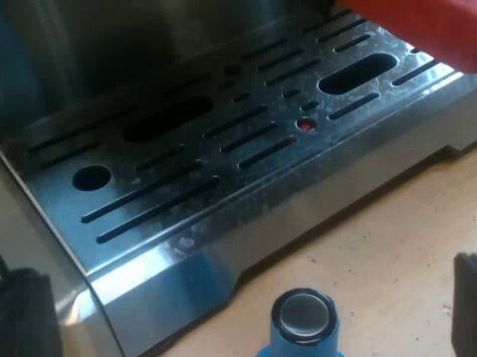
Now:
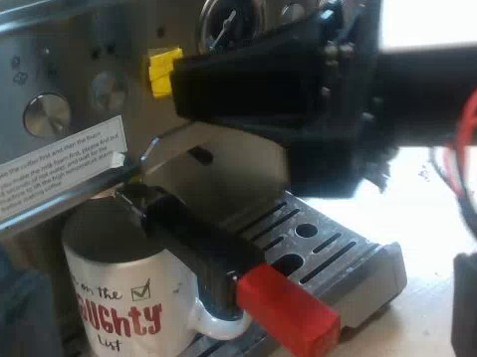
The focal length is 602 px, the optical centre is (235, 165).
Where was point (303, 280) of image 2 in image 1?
[397, 82]
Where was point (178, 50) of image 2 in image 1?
out of view
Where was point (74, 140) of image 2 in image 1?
out of view
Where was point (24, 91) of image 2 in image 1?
out of view
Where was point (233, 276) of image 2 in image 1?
out of view
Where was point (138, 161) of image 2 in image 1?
out of view
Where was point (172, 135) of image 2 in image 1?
out of view
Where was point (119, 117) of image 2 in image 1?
out of view
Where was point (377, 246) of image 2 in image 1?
out of view
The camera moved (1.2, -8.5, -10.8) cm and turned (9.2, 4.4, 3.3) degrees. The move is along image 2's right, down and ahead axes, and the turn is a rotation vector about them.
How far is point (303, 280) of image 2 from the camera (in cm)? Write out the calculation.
In image 1: (397, 82)
Lens distortion: small
With the camera's turn undone = (397, 82) rotated by (-9.2, -4.4, -3.3) degrees = (345, 172)
Shift in y = 172 - 280 = -108 px
Pixels from centre = 172 - 165 = 7 px
Depth = (focal length × move down - pixels from centre × move ahead) / shift = (602 × (-8.5) - 7 × (-10.8)) / (-108) = (-5117 - (-75.6)) / (-108) = -5041.4 / (-108) = 46.7 cm
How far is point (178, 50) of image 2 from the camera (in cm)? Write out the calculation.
In image 1: out of view, so can't triangulate
Depth by eye ≈ 27.8 cm
